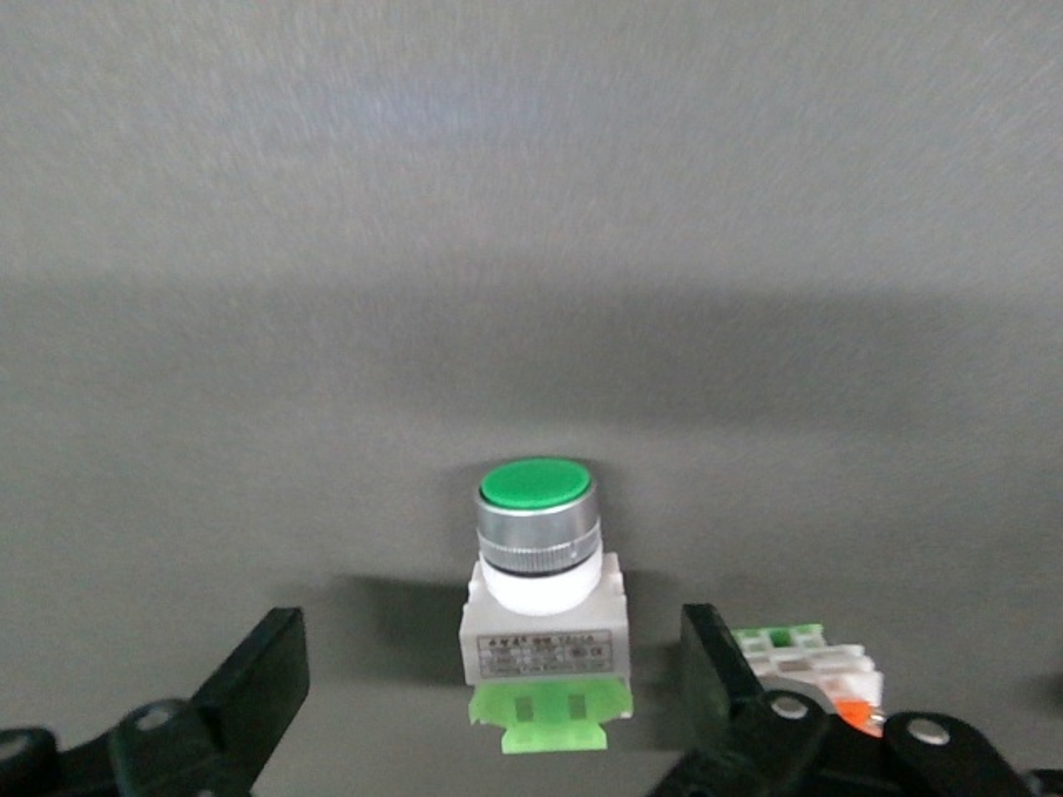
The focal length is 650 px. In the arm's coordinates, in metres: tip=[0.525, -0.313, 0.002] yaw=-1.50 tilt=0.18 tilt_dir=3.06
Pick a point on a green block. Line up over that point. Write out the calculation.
Green block: pixel (543, 714)
Spot straight below the gripper: (496, 648)
Error right in the picture: about 0.013 m
Error up in the picture: about 0.000 m
Picture right, in the arm's axes = (cos(yaw), sin(yaw)) = (cos(-1.50), sin(-1.50)) = (0.071, -0.997)
Picture up, in the arm's axes = (-sin(yaw), cos(yaw)) = (0.997, 0.071)
Move = error right * picture right + error up * picture up = 0.013 * (0.071, -0.997) + 0.000 * (0.997, 0.071) = (0.001, -0.013) m
Goal = tip + move = (0.525, -0.313) + (0.001, -0.013) = (0.526, -0.326) m
Length of the move = sqrt(0.001^2 + (-0.013)^2) = 0.013 m
Lined up before the move (within 0.02 m)? 0.013 < 0.02, so yes
